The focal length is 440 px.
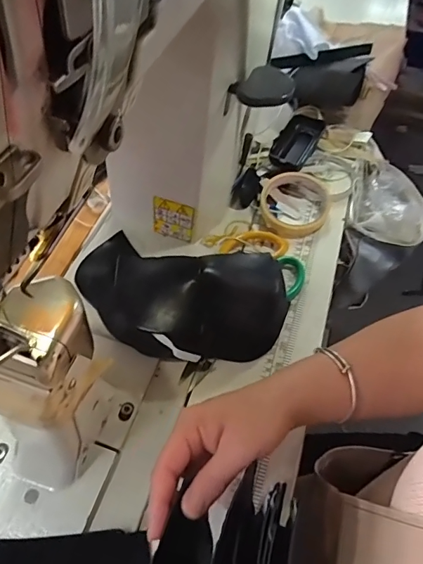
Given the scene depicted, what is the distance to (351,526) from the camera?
0.309m

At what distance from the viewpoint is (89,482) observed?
14.40 inches

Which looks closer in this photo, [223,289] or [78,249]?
[223,289]

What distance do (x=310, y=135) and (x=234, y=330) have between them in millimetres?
369

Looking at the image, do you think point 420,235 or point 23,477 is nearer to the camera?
point 23,477

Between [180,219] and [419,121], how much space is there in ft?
5.551

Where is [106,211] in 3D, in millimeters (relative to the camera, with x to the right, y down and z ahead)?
(-127, -85, 532)

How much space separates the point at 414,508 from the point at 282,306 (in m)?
0.229

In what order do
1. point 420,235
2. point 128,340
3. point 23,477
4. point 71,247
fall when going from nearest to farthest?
point 23,477, point 128,340, point 71,247, point 420,235

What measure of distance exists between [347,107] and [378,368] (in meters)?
0.477

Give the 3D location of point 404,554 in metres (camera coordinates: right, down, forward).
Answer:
(0.109, 0.154, 0.249)

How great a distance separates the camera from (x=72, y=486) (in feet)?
1.187

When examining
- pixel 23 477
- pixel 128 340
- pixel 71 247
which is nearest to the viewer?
pixel 23 477

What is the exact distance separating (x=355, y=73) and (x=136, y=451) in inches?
23.13

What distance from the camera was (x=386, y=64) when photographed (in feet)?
2.516

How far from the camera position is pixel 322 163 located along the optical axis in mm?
621

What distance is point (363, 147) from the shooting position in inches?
25.37

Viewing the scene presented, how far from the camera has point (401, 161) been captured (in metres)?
1.744

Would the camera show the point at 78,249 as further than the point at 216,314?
Yes

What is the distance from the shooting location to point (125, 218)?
1.724 feet

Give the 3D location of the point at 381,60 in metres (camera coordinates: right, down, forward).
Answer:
(0.293, -0.380, 0.758)

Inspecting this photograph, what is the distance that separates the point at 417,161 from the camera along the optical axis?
176.9 centimetres

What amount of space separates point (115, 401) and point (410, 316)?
0.283 metres
